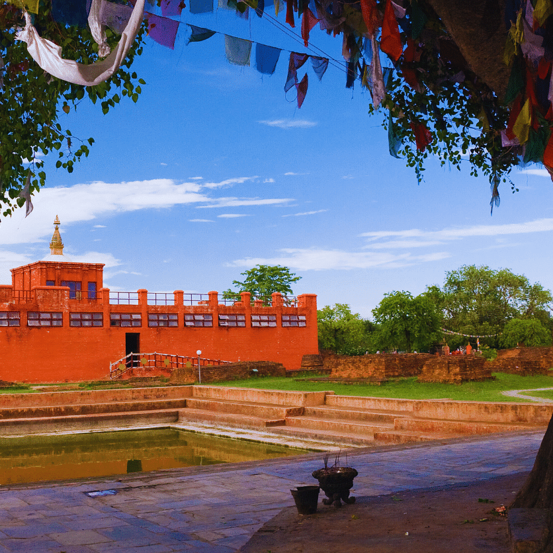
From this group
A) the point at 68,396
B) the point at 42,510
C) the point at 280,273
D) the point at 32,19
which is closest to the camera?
the point at 32,19

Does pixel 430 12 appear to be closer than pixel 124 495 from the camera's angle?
Yes

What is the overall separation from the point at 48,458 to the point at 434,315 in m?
21.3

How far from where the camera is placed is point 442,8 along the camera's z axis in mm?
4809

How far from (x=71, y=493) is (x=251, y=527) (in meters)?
2.59

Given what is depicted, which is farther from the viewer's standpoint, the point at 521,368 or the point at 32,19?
the point at 521,368

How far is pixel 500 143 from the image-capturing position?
7.48 metres

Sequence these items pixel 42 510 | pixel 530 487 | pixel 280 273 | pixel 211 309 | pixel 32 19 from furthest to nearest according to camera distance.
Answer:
pixel 280 273, pixel 211 309, pixel 42 510, pixel 530 487, pixel 32 19

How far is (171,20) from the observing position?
207 inches

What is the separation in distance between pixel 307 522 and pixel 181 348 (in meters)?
27.5

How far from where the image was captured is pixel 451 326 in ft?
179

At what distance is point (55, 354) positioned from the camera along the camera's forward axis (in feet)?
95.6

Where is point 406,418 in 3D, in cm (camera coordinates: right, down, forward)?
(263, 288, 1390)

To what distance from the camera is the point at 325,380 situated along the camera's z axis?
22.7m

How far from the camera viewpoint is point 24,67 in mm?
6261

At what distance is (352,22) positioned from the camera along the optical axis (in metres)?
5.73

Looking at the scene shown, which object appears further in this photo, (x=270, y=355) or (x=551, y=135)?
(x=270, y=355)

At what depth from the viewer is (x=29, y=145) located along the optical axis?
21.0ft

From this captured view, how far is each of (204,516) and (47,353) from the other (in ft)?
80.0

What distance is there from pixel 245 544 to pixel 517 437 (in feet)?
23.8

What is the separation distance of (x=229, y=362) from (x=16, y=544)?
27420 mm

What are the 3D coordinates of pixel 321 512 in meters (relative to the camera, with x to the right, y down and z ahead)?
(0.40, 2.11, 6.09)

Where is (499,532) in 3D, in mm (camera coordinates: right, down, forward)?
(1607, 1845, 4981)
